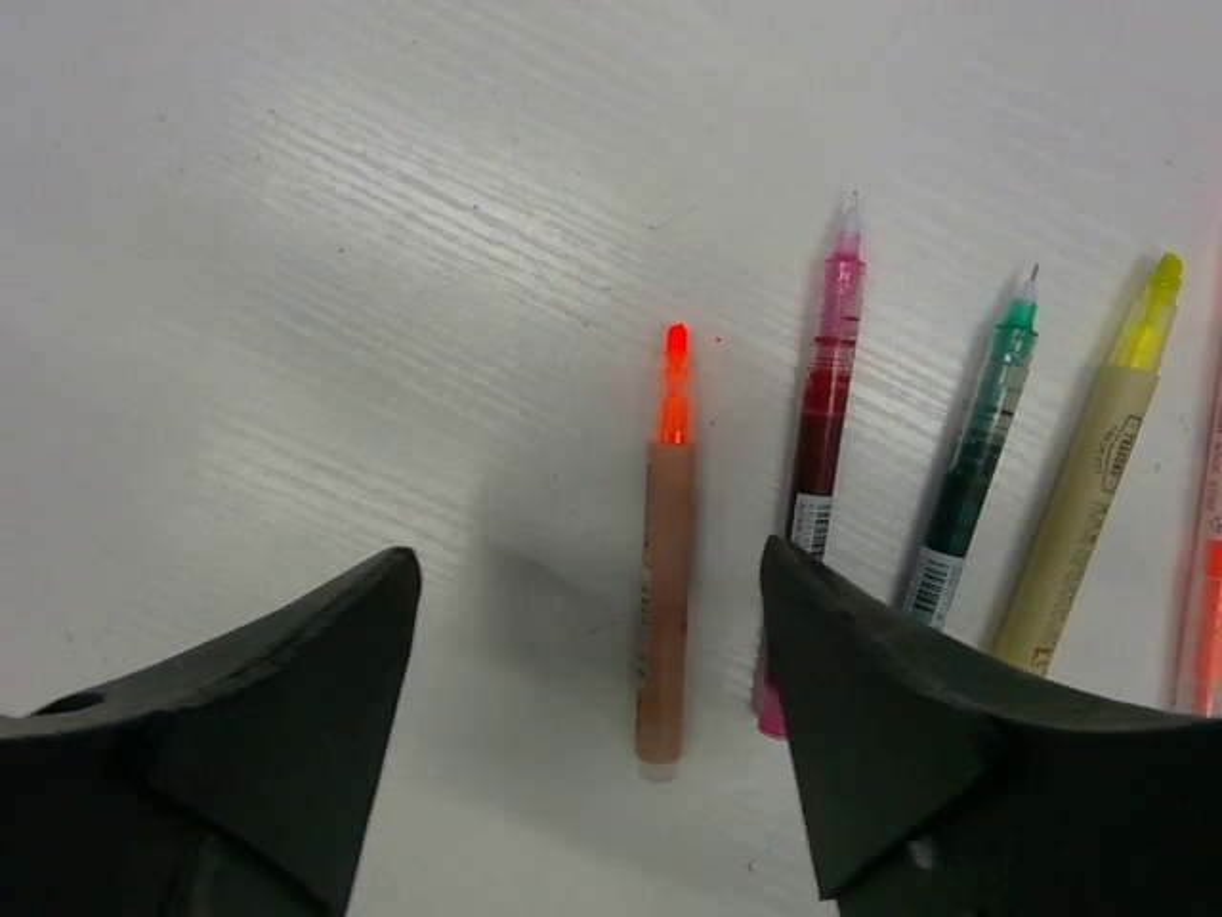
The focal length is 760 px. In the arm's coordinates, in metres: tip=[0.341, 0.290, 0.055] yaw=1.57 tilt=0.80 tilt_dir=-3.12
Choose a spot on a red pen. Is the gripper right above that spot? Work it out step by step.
Red pen: pixel (825, 396)
Where the gripper would land: (596, 538)
Gap right in the picture ≈ 0.050 m
Gap up in the picture ≈ 0.032 m
Picture right, in the arm's axes = (cos(yaw), sin(yaw)) = (cos(1.57), sin(1.57)) = (0.001, 1.000)
Picture up, in the arm's axes = (-sin(yaw), cos(yaw)) = (-1.000, 0.001)
Move = gap right × picture right + gap up × picture up = 0.050 × (0.001, 1.000) + 0.032 × (-1.000, 0.001) = (-0.032, 0.050) m
Target = tip + move = (0.341, 0.290) + (-0.032, 0.050) = (0.309, 0.340) m
Distance to move = √((-0.032)² + 0.050²) = 0.059 m
Lined up (within 0.02 m)? 0.059 ≥ 0.02, so no
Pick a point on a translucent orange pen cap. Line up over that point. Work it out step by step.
Translucent orange pen cap: pixel (676, 409)
Where the gripper would land: (596, 538)
Gap right in the picture ≈ 0.018 m
Gap up in the picture ≈ 0.029 m
Picture right, in the arm's axes = (cos(yaw), sin(yaw)) = (cos(1.57), sin(1.57)) = (0.001, 1.000)
Picture up, in the arm's axes = (-sin(yaw), cos(yaw)) = (-1.000, 0.001)
Move = gap right × picture right + gap up × picture up = 0.018 × (0.001, 1.000) + 0.029 × (-1.000, 0.001) = (-0.029, 0.018) m
Target = tip + move = (0.341, 0.290) + (-0.029, 0.018) = (0.312, 0.308) m
Distance to move = √((-0.029)² + 0.018²) = 0.034 m
Already lined up (within 0.02 m)? 0.034 ≥ 0.02, so no
